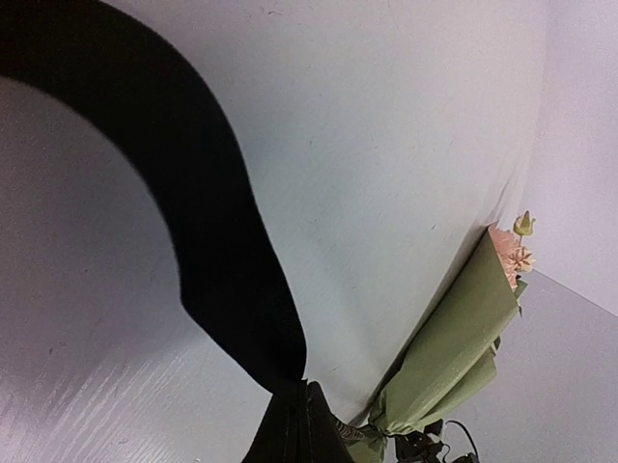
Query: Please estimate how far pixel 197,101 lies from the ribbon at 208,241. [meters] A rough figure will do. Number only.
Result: 0.04
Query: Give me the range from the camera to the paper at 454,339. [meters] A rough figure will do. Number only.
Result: 0.29
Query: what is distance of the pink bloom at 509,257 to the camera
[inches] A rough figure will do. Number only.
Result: 14
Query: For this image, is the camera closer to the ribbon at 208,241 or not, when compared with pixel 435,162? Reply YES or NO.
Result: YES
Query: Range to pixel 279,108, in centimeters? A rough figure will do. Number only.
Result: 9
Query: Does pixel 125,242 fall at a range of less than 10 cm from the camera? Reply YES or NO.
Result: YES
